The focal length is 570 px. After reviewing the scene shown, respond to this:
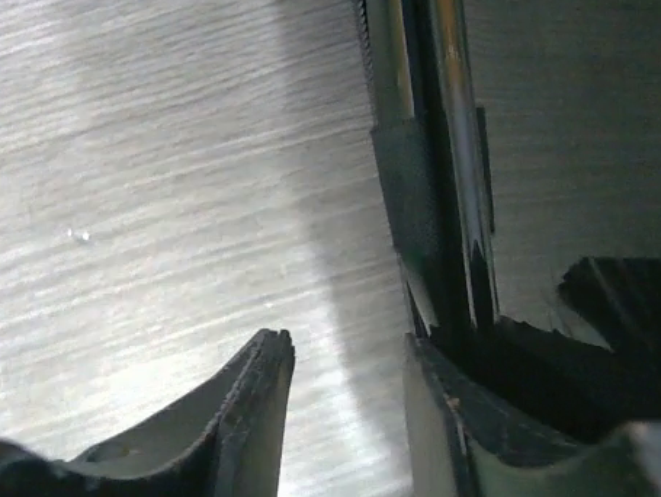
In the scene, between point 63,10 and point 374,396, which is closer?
point 63,10

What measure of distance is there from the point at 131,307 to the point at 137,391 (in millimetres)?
40

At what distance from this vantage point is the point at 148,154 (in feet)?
0.807

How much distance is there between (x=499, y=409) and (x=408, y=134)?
6.6 centimetres

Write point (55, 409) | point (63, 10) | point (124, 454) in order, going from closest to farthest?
point (124, 454)
point (63, 10)
point (55, 409)

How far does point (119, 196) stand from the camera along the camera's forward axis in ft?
0.813

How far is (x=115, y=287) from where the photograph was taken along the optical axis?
0.254 m

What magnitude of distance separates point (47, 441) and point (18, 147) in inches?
5.18

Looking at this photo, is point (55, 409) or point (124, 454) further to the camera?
point (55, 409)

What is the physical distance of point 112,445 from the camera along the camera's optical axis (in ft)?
0.252

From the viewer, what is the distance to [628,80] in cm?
24.4

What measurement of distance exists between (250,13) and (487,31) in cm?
10.0

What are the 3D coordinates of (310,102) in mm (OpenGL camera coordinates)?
(-9, 63, -249)

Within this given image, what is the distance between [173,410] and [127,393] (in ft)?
0.616

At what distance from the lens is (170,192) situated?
0.249m

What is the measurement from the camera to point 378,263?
10.41 inches

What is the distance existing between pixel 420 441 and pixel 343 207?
15.9 cm

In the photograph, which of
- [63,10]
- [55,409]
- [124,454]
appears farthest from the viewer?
[55,409]

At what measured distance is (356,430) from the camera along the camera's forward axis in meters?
0.278

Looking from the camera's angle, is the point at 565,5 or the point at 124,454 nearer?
the point at 124,454

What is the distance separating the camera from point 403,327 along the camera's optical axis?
0.889 ft

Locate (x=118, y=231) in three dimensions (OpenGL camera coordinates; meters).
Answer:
(-0.091, 0.007, -0.250)

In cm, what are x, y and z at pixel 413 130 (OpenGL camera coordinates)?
(1.9, 2.7, -12.9)
